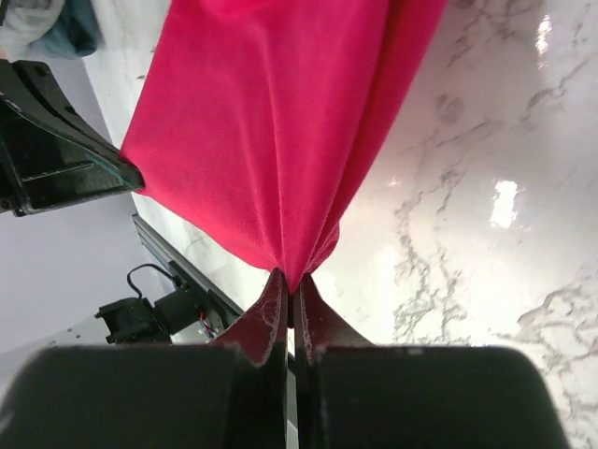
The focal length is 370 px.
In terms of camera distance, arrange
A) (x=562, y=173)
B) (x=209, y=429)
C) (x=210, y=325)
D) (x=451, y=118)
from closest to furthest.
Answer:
(x=209, y=429), (x=562, y=173), (x=451, y=118), (x=210, y=325)

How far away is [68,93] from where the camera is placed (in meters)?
0.652

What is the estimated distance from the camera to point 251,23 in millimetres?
178

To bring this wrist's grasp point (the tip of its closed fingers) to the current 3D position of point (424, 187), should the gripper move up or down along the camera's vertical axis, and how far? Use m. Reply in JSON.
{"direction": "up", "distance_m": 0.039}

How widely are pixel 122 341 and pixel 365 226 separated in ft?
1.424

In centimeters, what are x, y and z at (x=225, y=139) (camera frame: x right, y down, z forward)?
(-3.8, -4.5, 19.2)

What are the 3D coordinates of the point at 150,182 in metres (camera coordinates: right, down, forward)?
(-0.094, -0.027, 0.234)

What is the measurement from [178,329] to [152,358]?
58.6 cm

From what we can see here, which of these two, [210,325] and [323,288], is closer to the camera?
[323,288]

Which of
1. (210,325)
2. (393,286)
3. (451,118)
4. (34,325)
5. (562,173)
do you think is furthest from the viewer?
(34,325)

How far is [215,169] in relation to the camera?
0.639 feet

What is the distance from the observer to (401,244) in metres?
0.206

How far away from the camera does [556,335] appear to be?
0.155m

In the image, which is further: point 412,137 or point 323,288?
point 323,288

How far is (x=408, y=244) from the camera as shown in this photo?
0.661ft

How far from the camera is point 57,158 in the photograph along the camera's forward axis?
245 mm

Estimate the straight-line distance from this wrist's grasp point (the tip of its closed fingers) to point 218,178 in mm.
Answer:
75

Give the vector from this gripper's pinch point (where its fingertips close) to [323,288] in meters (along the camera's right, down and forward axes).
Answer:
(0.023, 0.030, 0.143)

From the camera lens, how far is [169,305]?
22.44 inches

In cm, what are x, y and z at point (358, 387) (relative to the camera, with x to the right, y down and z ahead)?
(0.5, 1.4, 3.1)

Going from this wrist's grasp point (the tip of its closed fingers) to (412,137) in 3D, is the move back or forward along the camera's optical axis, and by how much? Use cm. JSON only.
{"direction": "forward", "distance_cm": 2.3}

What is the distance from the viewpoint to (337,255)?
0.258m

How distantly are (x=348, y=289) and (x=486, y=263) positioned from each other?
0.374ft

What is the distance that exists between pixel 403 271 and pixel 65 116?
0.239 metres

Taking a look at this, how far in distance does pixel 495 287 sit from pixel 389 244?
0.062 m

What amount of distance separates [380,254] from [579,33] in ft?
0.461

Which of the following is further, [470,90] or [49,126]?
[49,126]
